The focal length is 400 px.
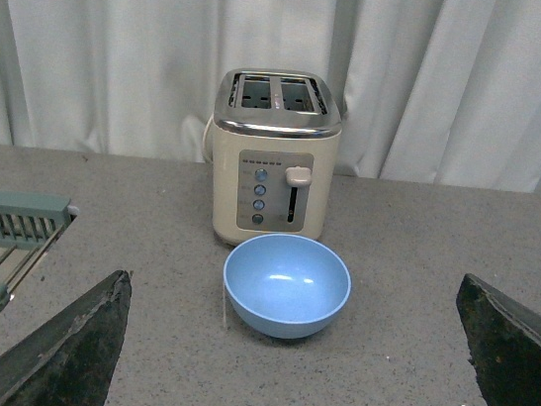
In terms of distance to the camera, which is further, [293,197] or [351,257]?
[351,257]

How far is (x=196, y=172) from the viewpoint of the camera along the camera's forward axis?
71.6cm

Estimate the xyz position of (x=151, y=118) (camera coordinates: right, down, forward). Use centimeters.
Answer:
(-21.6, -15.3, 71.1)

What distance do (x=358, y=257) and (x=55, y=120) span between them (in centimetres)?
59.9

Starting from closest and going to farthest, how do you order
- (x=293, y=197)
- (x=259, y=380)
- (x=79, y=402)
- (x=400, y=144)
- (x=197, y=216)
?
(x=79, y=402), (x=259, y=380), (x=293, y=197), (x=197, y=216), (x=400, y=144)

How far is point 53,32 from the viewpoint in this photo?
2.094 feet

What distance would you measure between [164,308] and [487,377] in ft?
1.300

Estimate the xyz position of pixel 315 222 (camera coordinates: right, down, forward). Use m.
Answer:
(0.058, 0.025, 0.514)

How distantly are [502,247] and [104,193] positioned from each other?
2.048 feet

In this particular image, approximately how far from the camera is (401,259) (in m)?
0.550

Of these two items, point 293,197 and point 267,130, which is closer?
point 267,130

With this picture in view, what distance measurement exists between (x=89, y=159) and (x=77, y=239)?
25.7cm

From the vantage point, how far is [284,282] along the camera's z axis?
1.568 feet

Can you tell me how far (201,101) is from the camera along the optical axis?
70.4 cm

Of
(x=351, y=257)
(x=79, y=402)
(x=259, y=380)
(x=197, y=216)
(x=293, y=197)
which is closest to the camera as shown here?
(x=79, y=402)

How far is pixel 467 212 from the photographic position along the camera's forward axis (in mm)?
673

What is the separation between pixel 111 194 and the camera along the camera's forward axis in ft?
2.082

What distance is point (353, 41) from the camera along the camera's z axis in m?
0.621

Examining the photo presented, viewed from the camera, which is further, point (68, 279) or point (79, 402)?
point (68, 279)

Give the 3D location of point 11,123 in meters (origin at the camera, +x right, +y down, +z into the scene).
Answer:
(-0.512, -0.158, 0.757)

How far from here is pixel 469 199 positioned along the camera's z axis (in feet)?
2.326

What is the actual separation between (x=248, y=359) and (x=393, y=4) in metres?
0.522

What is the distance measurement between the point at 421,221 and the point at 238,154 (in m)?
0.346
